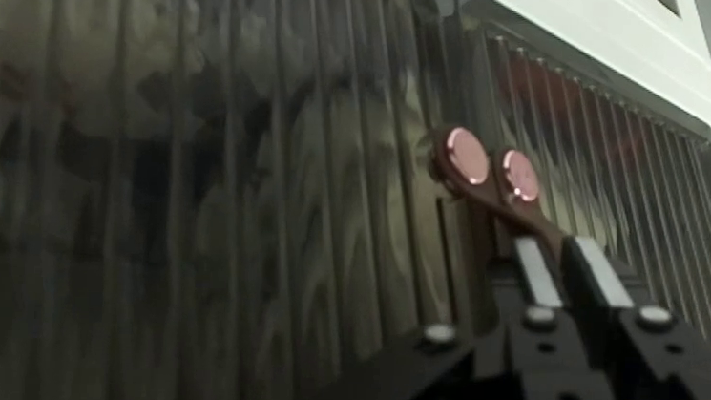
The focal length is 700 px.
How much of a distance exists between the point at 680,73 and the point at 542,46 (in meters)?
0.121

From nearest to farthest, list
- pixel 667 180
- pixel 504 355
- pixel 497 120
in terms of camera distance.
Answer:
pixel 504 355 < pixel 497 120 < pixel 667 180

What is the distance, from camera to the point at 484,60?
224mm

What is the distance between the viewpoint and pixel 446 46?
21.2 centimetres

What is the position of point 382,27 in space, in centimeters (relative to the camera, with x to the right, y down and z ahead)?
(0.8, -4.8, 19.5)

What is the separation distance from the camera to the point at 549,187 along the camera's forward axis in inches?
8.92

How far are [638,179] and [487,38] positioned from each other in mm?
98

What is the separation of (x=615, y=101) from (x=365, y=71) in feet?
0.468

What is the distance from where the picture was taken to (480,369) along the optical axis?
0.118 metres

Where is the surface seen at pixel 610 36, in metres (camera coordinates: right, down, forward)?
(0.106, -0.068, 0.284)

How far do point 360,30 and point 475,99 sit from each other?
0.046 meters

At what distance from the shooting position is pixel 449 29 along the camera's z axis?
8.49 inches

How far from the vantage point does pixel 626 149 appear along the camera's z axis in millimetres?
277

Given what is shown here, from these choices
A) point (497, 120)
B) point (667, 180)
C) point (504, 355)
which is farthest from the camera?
point (667, 180)

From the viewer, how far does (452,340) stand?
116 mm

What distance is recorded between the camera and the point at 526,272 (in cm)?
15.1

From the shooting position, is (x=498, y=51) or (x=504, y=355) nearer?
(x=504, y=355)

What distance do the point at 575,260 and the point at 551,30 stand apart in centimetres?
12.4

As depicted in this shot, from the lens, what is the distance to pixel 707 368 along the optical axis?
0.337 ft

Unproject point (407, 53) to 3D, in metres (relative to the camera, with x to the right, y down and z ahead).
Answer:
(0.015, -0.041, 0.198)

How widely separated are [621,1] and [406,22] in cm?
15.1
